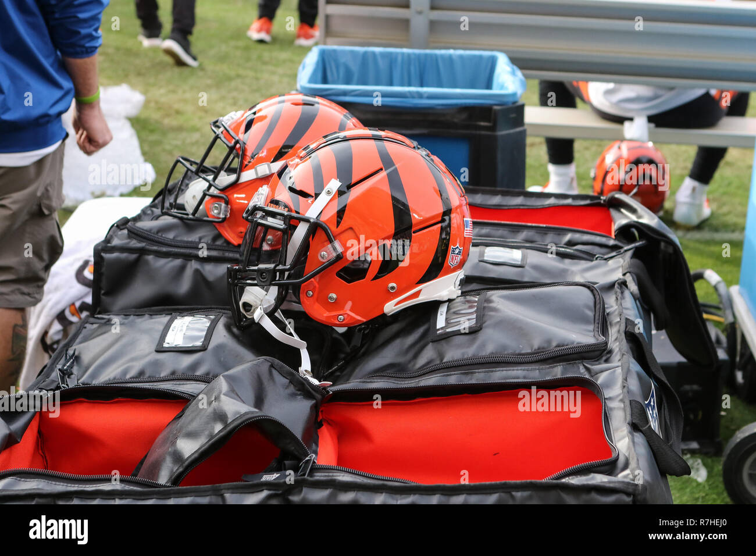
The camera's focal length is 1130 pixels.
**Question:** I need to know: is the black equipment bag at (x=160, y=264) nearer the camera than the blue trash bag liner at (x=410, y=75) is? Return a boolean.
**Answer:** True

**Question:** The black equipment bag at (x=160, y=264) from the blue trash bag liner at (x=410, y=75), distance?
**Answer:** 74 cm.

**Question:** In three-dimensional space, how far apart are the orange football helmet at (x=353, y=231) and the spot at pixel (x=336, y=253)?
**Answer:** 4 cm.

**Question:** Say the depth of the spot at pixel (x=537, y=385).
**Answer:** 141 cm.

